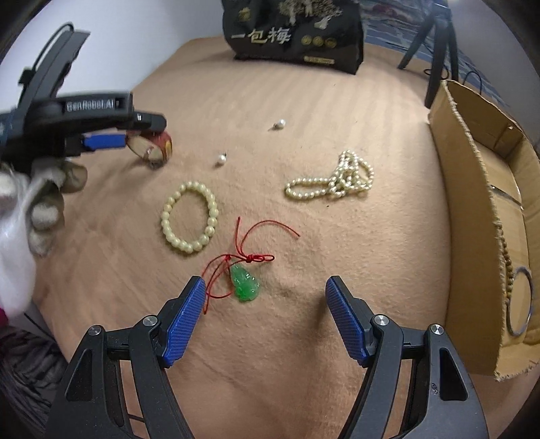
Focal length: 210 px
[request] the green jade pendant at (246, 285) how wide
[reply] 1.6 cm
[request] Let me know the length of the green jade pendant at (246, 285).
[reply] 2.4 cm
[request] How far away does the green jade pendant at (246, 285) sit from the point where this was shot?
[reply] 13.3 cm
